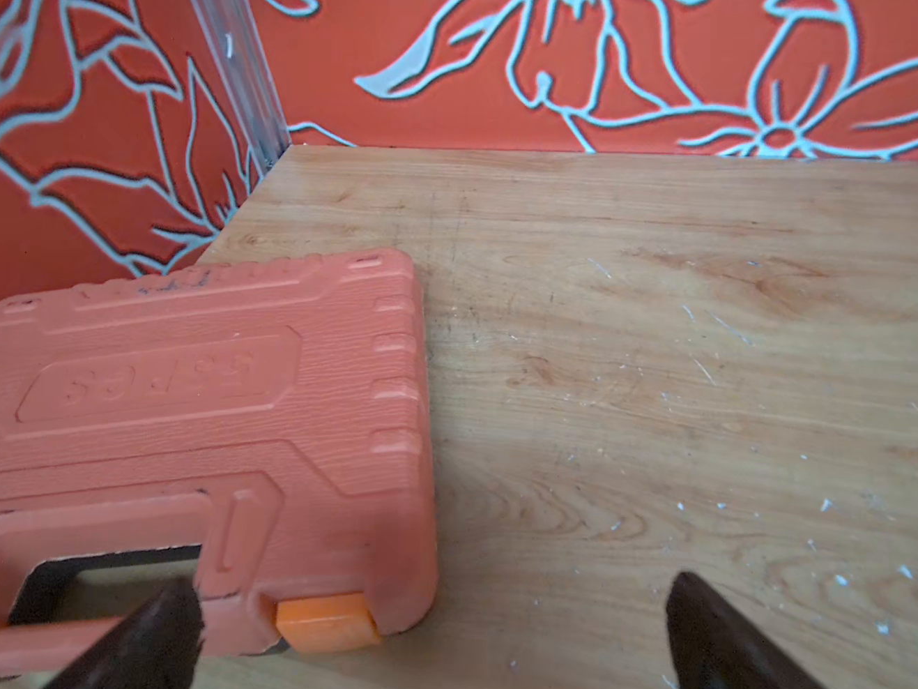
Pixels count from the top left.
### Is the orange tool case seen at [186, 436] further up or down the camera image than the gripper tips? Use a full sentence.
The orange tool case seen at [186, 436] is further up in the camera image.

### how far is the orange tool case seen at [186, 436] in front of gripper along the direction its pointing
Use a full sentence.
Projected onto the approach axis, the distance from the fingertips to the orange tool case seen at [186, 436] comes to 10.4 cm.

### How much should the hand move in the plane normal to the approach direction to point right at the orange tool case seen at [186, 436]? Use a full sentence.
The in-plane displacement from the gripper axis to the orange tool case seen at [186, 436] amounts to 10.7 cm left and 4.4 cm down.

